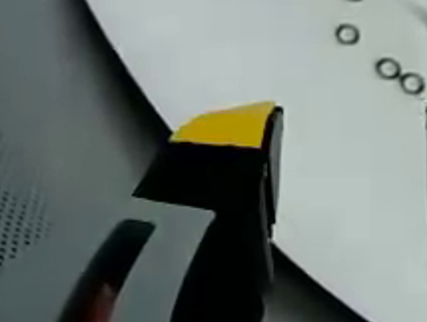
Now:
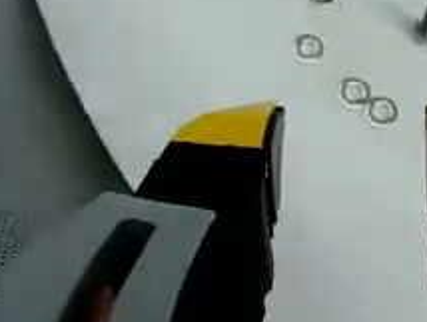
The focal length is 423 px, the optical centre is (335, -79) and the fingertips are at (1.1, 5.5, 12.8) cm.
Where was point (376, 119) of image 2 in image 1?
[407, 90]
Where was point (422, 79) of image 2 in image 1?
out of view
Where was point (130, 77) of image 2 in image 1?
[182, 59]
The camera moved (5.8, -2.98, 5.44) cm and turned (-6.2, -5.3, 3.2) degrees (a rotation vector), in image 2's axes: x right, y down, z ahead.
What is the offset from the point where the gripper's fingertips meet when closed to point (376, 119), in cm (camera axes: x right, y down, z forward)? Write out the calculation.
Match in image 1: (407, 90)
Lens distortion: noticeable, but triangulation still works here
Corrected for the turn = (407, 90) rotated by (6.2, 5.3, -3.2) degrees = (453, 37)
Parallax in y = 37 - 119 = -82 px
Pixels from centre = 37 - (-79) = 116 px
Depth = (focal length * move down - pixels from centre * move ahead) / parallax = (423 * (-2.98) - 116 * 5.44) / (-82) = (-1260.54 - 631.04) / (-82) = -1891.58 / (-82) = 23.1 cm
Right of the camera: about 2.4 cm
Down from the camera: about 11.8 cm
From the fingertips = (right, down, depth) - fingertips = (2.4, 11.8, 23.1) - (1.1, 5.5, 12.8) = (1.3, 6.3, 10.3) cm
Between the fingers? no
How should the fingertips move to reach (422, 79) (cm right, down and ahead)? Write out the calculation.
Match in image 1: out of view, so can't triangulate
Estimated depth: about 23.9 cm
Right of the camera: about 5.2 cm
Down from the camera: about 9.5 cm
From the fingertips = (right, down, depth) - fingertips = (5.2, 9.5, 23.9) - (1.1, 5.5, 12.8) = (4.1, 4.0, 11.1) cm
Between the fingers? no
